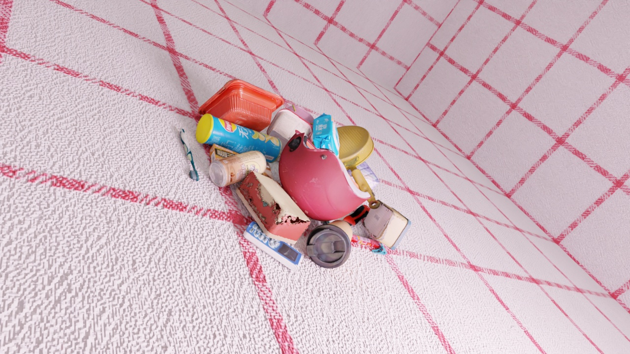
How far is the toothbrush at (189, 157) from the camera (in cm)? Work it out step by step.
Opposite edges: (180, 128), (195, 180)
True size across the line of sight ≈ 11.7 cm
Size in pixels = √((195 - 180)² + (180 - 128)²) = 54 px
Focal length ≈ 450 px
Distance from the camera = focal length · true size / size in pixels = 450 · 11.7 / 54 = 97.5 cm
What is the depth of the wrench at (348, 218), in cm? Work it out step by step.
Opposite edges: (323, 224), (367, 206)
True size across the line of sight ≈ 12.8 cm
Size in pixels = √((367 - 323)² + (224 - 206)²) = 48 px
Distance from the camera = focal length · true size / size in pixels = 450 · 12.8 / 48 = 120.0 cm
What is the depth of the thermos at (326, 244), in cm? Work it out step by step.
Opposite edges: (330, 222), (330, 268)
True size across the line of sight ≈ 9.8 cm
Size in pixels = 268 - 222 = 46 px
Distance from the camera = focal length · true size / size in pixels = 450 · 9.8 / 46 = 95.9 cm
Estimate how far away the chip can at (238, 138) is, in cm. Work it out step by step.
Opposite edges: (196, 126), (279, 154)
True size across the line of sight ≈ 21.5 cm
Size in pixels = √((279 - 196)² + (154 - 126)²) = 88 px
Distance from the camera = focal length · true size / size in pixels = 450 · 21.5 / 88 = 109.9 cm
